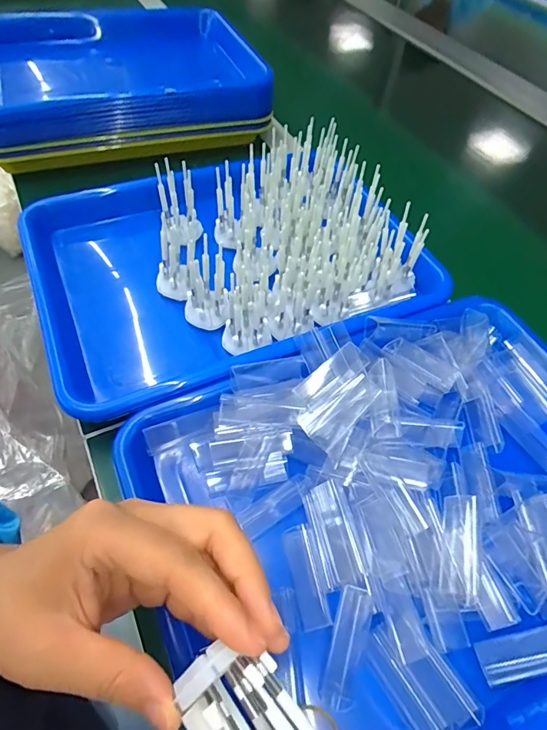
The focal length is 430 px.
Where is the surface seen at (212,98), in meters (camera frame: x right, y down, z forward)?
(-0.065, -0.284, 0.458)

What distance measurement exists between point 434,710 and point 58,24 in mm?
668

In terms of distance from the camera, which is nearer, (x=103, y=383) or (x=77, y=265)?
(x=103, y=383)

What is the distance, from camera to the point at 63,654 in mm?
161

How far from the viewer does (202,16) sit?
0.58 m

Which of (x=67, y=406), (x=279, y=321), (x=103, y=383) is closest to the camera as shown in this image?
(x=67, y=406)

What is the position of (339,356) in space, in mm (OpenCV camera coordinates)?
(46, -6, 295)

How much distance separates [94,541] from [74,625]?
33 mm

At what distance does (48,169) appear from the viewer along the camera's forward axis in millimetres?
442

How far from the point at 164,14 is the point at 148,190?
0.28m

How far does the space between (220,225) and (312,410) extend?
0.21m

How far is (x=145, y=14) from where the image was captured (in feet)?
1.61

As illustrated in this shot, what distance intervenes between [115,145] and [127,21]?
16.2cm

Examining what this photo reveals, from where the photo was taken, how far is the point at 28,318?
1046mm

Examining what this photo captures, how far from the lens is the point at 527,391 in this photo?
0.33 meters

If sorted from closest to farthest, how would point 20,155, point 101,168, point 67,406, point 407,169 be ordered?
1. point 67,406
2. point 20,155
3. point 101,168
4. point 407,169

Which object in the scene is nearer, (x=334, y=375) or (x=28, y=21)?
(x=334, y=375)

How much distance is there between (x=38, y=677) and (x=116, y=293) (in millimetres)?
270

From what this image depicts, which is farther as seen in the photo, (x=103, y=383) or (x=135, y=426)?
(x=103, y=383)

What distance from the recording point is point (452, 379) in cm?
32.5

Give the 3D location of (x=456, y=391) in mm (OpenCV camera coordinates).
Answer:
(139, 20, 324)

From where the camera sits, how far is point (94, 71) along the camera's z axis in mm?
548

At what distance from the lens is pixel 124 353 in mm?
327
